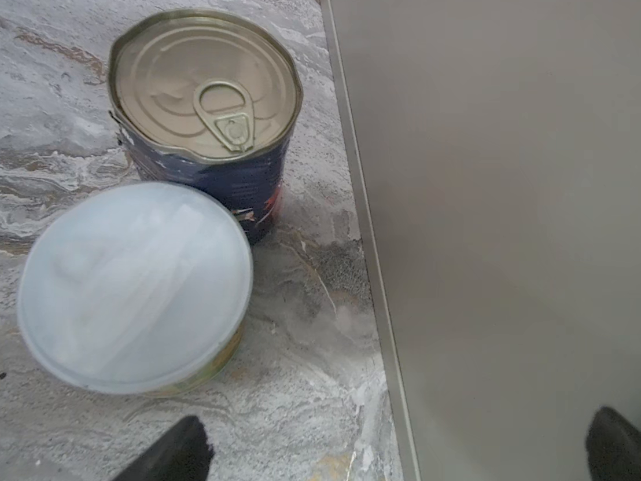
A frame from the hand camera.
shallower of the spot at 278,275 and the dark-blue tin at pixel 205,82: the dark-blue tin at pixel 205,82
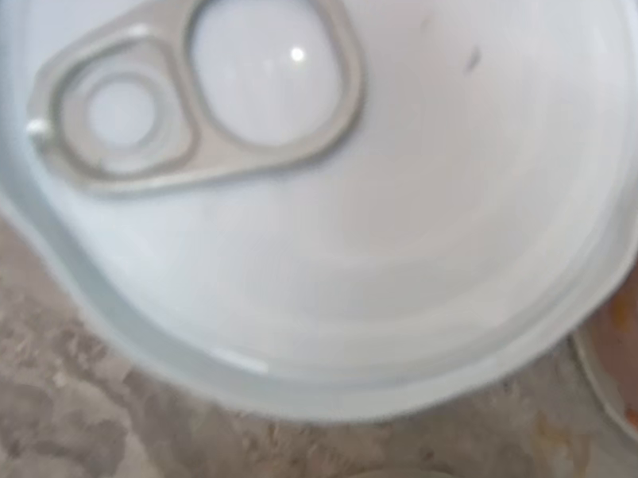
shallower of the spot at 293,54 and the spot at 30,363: the spot at 293,54
